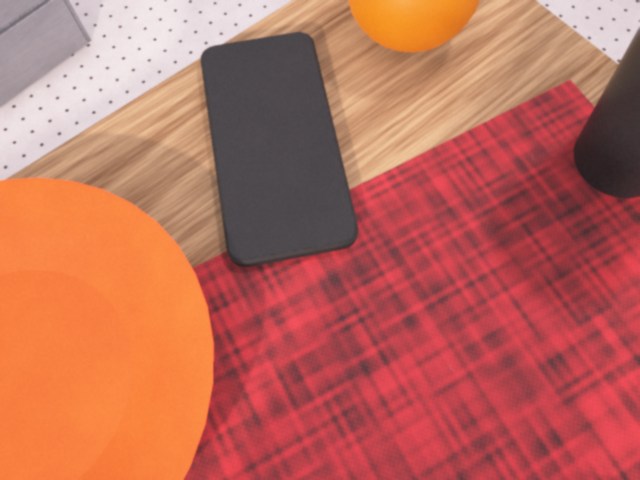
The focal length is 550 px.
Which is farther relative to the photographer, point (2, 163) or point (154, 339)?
point (2, 163)

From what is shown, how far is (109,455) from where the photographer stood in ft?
0.812

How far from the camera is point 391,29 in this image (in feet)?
0.982

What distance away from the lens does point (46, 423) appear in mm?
255

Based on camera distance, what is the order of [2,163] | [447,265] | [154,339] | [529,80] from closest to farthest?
[154,339] → [447,265] → [529,80] → [2,163]

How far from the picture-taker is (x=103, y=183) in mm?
307

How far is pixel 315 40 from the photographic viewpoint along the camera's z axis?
343mm

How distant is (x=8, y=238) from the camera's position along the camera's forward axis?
283 millimetres

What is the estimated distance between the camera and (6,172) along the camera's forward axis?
3.994 ft

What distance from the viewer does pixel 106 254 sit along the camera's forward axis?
0.914 feet

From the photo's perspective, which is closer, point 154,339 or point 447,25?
point 154,339

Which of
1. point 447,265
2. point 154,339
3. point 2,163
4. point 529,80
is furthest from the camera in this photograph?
point 2,163

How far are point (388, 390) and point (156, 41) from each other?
1.299m

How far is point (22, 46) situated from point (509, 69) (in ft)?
3.988

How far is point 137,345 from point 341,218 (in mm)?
120

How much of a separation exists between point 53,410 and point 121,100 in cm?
115.7

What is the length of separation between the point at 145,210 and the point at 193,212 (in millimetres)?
27

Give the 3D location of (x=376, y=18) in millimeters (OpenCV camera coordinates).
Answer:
(31, -120, 298)

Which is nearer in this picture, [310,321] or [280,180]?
[310,321]

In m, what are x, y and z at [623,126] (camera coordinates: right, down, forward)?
(0.140, -0.052, 0.252)

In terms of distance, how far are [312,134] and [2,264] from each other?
0.579 feet

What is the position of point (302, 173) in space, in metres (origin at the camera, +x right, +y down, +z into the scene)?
(-0.009, -0.036, 0.297)

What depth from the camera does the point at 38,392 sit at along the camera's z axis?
260 mm
